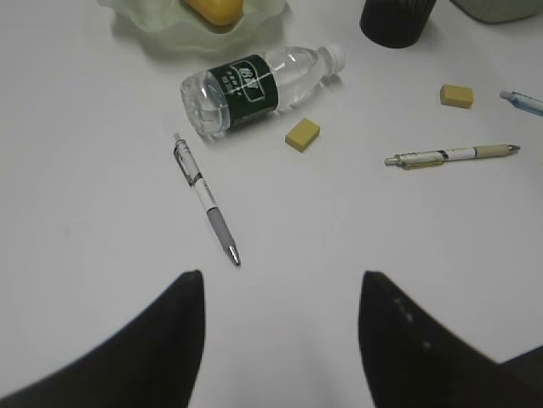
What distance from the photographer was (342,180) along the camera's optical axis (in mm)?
403

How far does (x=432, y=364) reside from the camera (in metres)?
0.07

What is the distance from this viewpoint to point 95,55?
46.3 cm

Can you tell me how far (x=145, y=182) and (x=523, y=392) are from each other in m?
0.36

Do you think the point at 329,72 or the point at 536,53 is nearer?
the point at 329,72

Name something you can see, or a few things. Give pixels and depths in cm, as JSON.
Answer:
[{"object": "grey-grip pen", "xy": [205, 205], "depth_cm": 37.0}]

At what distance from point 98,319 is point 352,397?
0.20 meters

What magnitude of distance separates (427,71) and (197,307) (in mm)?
470

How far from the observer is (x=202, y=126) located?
0.40m

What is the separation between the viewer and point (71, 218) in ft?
1.18

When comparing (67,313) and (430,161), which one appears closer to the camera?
(67,313)

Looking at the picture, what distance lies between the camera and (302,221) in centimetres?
37.6

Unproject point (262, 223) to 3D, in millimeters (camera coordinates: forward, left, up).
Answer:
(372, 8, -17)

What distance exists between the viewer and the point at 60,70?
44.7 centimetres

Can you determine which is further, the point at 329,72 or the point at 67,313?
the point at 329,72

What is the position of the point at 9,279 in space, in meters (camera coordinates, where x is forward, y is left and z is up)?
(0.329, 0.202, -0.058)

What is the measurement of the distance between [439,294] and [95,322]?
10.73 inches

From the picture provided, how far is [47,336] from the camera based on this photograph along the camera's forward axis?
310 millimetres
